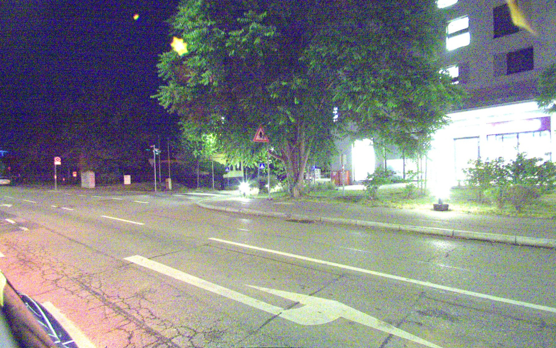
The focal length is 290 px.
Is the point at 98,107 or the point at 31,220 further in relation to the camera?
the point at 98,107

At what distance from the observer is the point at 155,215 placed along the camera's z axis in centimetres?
1007

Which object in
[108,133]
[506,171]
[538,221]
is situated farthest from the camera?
[108,133]

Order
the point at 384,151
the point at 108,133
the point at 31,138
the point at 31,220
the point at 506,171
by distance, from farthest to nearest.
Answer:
the point at 31,138 > the point at 108,133 > the point at 384,151 > the point at 506,171 > the point at 31,220

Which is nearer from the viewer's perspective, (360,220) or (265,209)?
(360,220)

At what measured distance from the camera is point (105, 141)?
2820 centimetres

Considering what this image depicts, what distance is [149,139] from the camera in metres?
32.3

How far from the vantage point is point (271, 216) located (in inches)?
370

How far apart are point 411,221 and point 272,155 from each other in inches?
309

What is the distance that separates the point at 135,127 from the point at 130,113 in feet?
7.40

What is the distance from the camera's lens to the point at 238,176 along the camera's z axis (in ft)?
158

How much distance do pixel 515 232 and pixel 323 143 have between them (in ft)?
20.7

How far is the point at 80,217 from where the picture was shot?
9.97m

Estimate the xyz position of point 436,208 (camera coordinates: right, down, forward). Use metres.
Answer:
(4.93, 1.05, 8.76)

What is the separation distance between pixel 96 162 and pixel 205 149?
425 inches

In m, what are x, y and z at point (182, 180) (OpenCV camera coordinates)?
(-12.34, 0.93, 38.96)

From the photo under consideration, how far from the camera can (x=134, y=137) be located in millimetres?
32751

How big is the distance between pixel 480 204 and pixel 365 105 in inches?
202

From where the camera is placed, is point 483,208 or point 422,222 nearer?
point 422,222

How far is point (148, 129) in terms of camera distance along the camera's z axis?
32036mm

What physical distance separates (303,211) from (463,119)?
1476cm

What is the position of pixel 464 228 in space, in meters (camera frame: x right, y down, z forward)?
(4.23, 1.19, 6.41)

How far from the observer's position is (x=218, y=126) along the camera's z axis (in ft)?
40.6
